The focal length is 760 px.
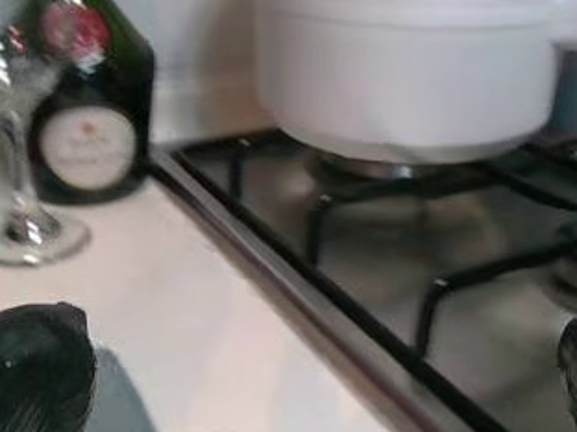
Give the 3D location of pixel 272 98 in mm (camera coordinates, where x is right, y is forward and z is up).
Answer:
(-10, 459, 70)

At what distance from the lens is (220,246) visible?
44.6cm

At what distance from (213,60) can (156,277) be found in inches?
8.53

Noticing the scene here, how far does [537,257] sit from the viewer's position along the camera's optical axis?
37.7cm

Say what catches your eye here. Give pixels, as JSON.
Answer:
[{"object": "wine glass", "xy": [6, 45]}]

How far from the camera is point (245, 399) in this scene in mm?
329

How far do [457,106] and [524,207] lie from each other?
0.305 ft

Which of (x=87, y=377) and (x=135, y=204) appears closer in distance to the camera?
(x=87, y=377)

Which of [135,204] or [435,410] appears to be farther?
[135,204]

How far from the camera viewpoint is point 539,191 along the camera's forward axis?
0.458 meters

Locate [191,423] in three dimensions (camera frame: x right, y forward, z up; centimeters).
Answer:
(-4.1, 31.6, -8.8)

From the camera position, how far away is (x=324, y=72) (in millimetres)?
420

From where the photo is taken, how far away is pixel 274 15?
1.430 feet

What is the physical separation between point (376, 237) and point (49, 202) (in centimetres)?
21.0

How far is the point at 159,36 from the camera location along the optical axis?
0.550 meters

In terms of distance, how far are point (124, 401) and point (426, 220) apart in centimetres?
20.9

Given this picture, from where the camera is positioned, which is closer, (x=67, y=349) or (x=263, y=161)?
(x=67, y=349)

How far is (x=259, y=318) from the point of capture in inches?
15.15
